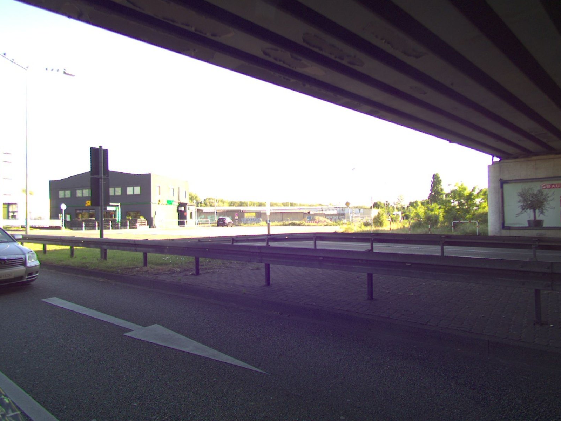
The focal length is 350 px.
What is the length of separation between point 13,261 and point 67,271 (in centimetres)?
184

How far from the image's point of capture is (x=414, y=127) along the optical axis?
48.3 feet

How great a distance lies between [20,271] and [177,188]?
157ft

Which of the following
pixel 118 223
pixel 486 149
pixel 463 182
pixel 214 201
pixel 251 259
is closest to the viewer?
pixel 251 259

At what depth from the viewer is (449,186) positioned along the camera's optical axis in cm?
5312

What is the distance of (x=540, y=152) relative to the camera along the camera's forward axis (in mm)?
20978

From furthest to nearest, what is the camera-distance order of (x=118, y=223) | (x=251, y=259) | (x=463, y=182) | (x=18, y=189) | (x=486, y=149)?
(x=463, y=182)
(x=118, y=223)
(x=18, y=189)
(x=486, y=149)
(x=251, y=259)

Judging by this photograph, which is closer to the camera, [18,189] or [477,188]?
[18,189]

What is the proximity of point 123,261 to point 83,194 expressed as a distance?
46523 mm

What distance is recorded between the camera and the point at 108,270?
8.57m

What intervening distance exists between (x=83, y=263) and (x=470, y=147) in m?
19.0

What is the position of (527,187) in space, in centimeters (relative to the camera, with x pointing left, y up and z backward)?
(-1423, 127, -2108)

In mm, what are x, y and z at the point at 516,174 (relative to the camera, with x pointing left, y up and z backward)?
(-13885, 2060, -21454)

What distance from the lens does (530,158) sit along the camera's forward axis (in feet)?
69.7

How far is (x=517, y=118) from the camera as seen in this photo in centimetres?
1384

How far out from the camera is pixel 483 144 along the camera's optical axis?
20134mm

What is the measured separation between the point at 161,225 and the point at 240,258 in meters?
45.6

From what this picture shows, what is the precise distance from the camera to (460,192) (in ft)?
165

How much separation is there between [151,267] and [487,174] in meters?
21.7

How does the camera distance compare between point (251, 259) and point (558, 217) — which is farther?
point (558, 217)

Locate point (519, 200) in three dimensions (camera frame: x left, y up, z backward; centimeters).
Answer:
(-1396, 57, -2130)

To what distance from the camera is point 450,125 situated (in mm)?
14578
